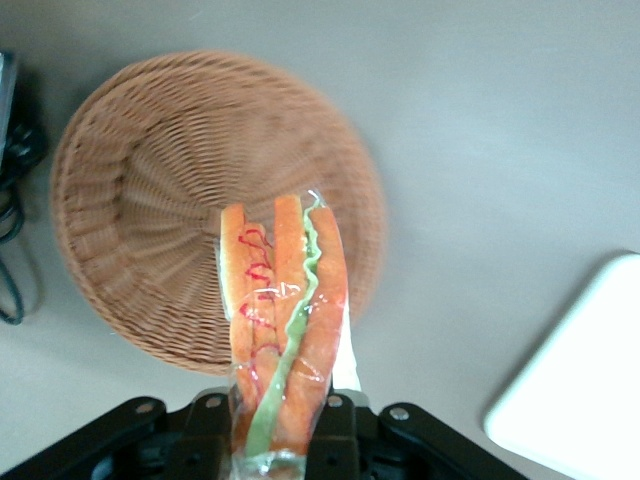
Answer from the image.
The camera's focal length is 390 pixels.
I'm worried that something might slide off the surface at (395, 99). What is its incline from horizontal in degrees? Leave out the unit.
0
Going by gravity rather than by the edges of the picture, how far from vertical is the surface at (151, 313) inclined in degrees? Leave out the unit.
34
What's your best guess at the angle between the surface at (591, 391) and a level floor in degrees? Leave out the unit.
1
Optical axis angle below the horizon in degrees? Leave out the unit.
72
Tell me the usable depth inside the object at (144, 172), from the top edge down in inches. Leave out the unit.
1.8
